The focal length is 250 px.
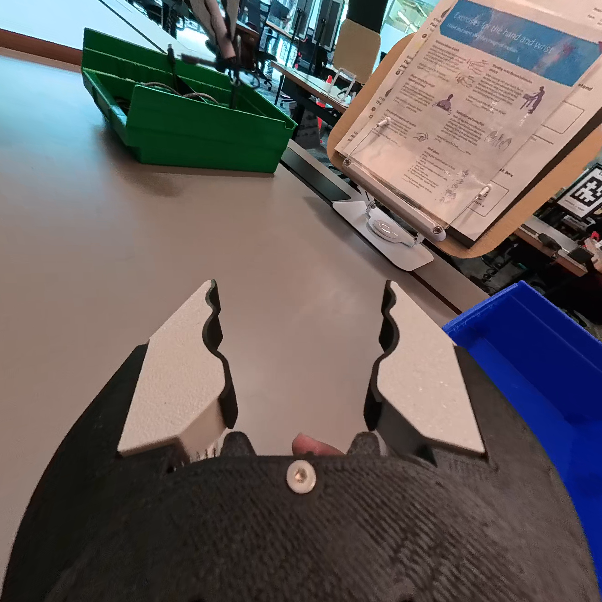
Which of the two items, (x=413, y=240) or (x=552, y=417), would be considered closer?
(x=552, y=417)

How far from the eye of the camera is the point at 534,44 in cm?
34.9

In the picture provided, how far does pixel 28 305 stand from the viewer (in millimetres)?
201

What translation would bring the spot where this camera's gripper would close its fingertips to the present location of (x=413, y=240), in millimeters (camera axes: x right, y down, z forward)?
(258, -126, 429)

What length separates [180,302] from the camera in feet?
0.839

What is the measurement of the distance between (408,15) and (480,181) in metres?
7.030

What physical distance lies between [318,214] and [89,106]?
44.3 centimetres

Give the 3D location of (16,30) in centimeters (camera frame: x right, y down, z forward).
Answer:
(-53.0, -50.4, 47.1)

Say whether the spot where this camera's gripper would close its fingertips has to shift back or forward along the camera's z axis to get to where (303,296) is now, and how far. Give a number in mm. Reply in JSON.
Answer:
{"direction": "forward", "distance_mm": 178}

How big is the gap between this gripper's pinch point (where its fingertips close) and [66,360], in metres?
0.187

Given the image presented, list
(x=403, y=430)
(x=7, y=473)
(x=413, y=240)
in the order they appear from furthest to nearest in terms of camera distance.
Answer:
(x=413, y=240), (x=7, y=473), (x=403, y=430)

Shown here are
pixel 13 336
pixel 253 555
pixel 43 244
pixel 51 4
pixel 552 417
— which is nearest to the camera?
pixel 253 555

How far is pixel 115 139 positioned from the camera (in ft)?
1.328

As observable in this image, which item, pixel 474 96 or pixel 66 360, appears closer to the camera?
pixel 66 360

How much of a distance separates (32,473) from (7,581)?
0.524 ft

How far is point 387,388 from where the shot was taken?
0.072m

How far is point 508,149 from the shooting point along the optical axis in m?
0.361

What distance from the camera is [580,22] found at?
334 mm

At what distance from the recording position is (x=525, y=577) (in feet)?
0.127

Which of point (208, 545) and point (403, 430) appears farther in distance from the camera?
point (403, 430)

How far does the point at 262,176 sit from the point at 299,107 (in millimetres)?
2251

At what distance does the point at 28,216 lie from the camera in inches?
9.98

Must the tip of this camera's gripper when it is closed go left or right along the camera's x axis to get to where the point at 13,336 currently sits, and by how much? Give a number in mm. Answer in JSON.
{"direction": "left", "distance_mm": 210}

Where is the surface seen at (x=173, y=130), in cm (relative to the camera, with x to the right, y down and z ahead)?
(-18.8, -25.1, 37.2)

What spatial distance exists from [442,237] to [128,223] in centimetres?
43.2

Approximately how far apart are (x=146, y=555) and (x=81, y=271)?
276mm

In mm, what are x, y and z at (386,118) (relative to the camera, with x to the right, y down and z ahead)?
(142, -302, 417)
